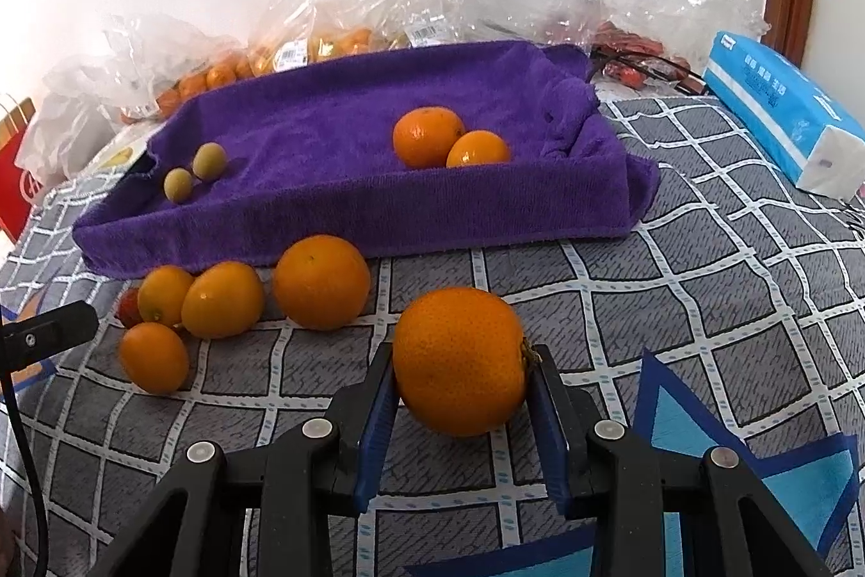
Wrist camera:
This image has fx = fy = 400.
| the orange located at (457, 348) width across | 3.5 cm. |
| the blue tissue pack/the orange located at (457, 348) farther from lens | The blue tissue pack. |
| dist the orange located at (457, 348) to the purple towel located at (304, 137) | 23.7 cm. |
